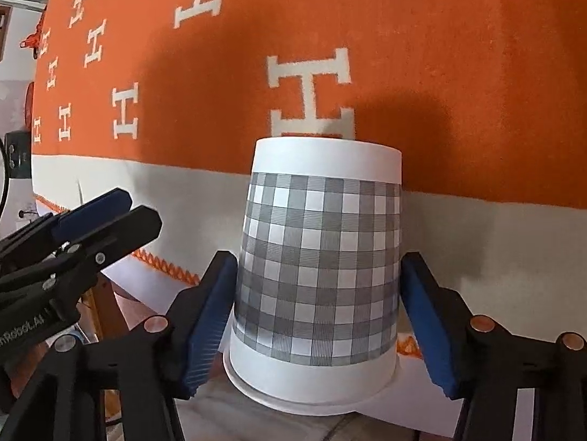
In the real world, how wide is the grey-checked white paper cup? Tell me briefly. Around 2 inches, I'd say.
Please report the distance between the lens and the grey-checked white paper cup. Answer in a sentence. It's about 3 inches away.
